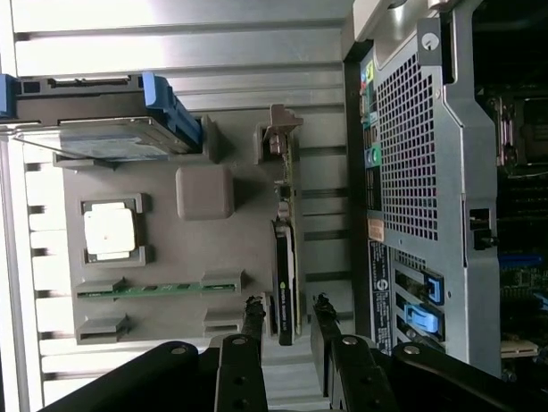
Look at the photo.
Please identify which of pixel (449, 269) and pixel (192, 135) is nearest the camera.
A: pixel (192, 135)
B: pixel (449, 269)

B

Compute the depth of pixel (279, 244) in camera coordinates.
A: 9.9 in
B: 16.1 in
C: 6.1 in
D: 26.1 in

A

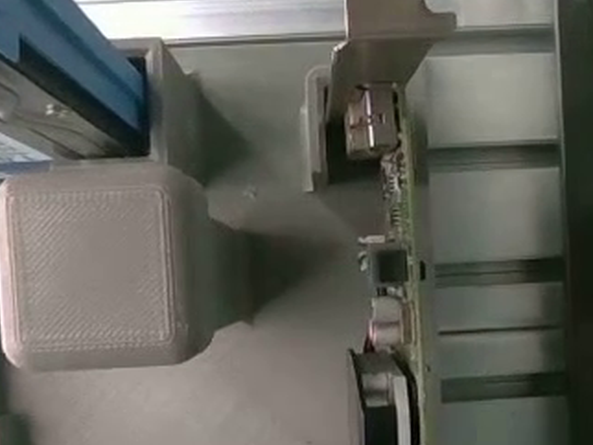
Please identify which of pixel (516, 65) and pixel (385, 429) is nearest the camera.
A: pixel (516, 65)
B: pixel (385, 429)

B

Compute the depth of pixel (69, 247) in camera coordinates.
A: 1.9 in
B: 4.1 in

B

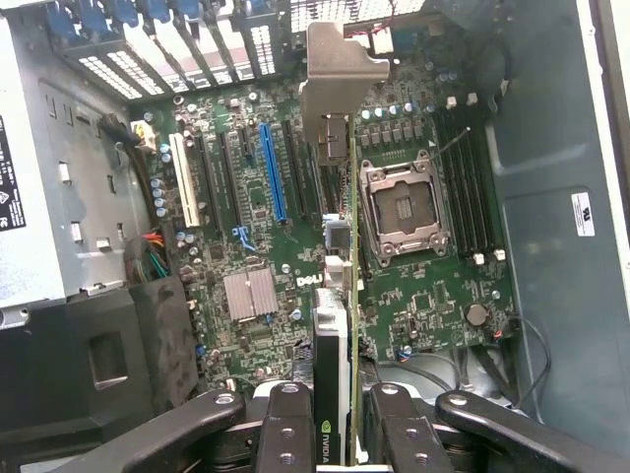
Please identify which of pixel (489, 219) and pixel (589, 147) is nearest the camera.
A: pixel (589, 147)
B: pixel (489, 219)

A

Compute the depth of pixel (492, 331) in camera coordinates.
A: 8.1 in
B: 14.8 in

B

